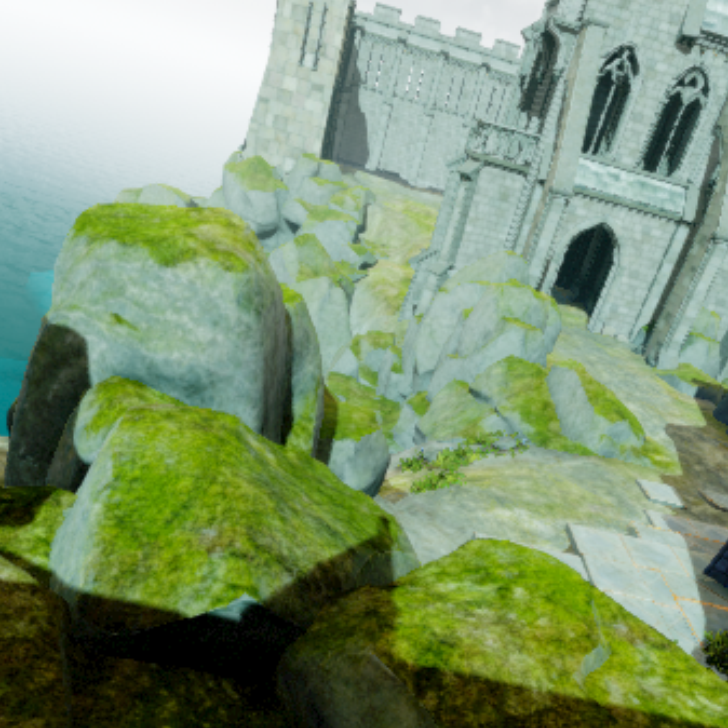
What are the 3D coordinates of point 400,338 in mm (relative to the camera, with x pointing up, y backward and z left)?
(1117, -37956, -1996)

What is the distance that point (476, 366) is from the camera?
2482cm

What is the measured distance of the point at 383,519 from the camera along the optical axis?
6.10 meters

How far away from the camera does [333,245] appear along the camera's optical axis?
5186 centimetres

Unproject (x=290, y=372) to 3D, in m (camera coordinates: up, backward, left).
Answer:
(-0.18, -9.61, 1.00)

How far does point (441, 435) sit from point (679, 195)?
18317 millimetres

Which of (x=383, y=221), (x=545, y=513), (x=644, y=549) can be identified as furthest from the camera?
(x=383, y=221)

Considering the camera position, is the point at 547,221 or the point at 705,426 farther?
the point at 547,221

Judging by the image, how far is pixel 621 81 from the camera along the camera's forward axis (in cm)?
3469

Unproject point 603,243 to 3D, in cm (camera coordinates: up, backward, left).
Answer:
(639, -4035, -1342)

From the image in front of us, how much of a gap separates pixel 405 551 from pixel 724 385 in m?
29.4

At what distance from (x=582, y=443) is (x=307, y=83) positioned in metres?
42.4

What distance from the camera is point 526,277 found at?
29.5 meters

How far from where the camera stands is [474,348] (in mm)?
25768

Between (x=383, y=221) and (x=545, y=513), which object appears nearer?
(x=545, y=513)

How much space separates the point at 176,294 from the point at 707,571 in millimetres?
11702

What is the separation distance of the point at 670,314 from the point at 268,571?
3027 centimetres

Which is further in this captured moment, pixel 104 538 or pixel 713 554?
pixel 713 554

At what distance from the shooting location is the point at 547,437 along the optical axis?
20.3 meters

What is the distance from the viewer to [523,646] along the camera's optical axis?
387 centimetres

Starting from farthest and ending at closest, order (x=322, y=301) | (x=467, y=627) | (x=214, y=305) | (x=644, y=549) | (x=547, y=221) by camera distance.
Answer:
(x=322, y=301)
(x=547, y=221)
(x=644, y=549)
(x=214, y=305)
(x=467, y=627)

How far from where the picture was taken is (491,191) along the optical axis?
33.9m

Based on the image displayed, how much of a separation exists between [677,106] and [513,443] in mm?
27017
